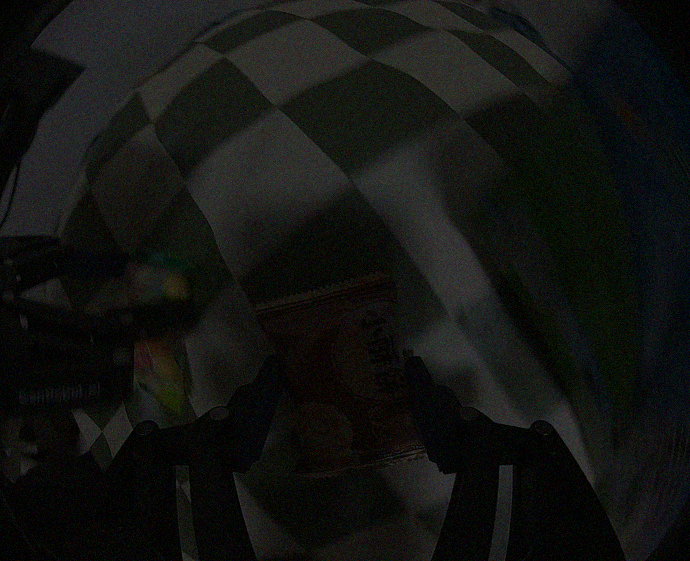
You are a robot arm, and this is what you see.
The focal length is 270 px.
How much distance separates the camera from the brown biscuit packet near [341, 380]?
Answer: 113 millimetres.
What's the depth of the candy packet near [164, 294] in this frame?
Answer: 131 millimetres.
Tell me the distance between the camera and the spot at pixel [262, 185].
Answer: 135 millimetres.
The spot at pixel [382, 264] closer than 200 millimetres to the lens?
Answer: Yes.
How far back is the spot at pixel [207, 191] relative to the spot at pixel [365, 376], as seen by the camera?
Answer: 26 millimetres.
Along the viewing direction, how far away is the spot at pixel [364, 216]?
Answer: 129 millimetres.
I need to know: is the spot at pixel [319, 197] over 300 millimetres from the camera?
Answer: No.
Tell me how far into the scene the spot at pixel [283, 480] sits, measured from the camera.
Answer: 127 millimetres.
